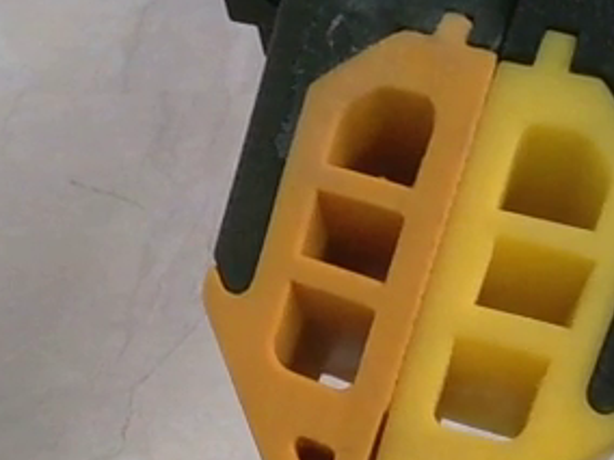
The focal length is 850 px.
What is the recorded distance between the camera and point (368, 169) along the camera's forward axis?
0.106 m

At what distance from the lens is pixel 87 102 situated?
1.654ft

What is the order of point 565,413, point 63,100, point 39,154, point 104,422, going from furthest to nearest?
point 63,100 > point 39,154 > point 104,422 > point 565,413

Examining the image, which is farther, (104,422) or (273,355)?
(104,422)

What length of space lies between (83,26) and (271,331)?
497mm

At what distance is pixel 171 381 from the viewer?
38.2 centimetres

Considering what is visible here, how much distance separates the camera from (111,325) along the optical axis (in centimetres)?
39.9

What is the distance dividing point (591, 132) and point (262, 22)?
0.209 ft

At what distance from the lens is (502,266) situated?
3.76 inches

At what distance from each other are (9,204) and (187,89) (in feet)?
0.450

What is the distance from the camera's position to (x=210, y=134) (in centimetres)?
50.0

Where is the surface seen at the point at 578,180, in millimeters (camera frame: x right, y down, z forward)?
(29, -5, 96)

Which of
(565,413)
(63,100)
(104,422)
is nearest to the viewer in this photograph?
(565,413)

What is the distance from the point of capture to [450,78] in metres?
0.096

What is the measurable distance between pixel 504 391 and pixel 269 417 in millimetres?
27

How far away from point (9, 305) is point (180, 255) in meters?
0.089

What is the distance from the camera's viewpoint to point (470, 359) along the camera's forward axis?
95mm

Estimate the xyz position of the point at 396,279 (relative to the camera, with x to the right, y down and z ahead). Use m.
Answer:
(0.010, 0.006, 0.094)

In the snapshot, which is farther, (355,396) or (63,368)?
(63,368)

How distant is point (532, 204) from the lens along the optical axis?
0.102 meters

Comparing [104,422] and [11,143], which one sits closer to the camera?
[104,422]

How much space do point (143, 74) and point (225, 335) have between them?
45.3cm

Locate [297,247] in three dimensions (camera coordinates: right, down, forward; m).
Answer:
(-0.001, 0.002, 0.098)
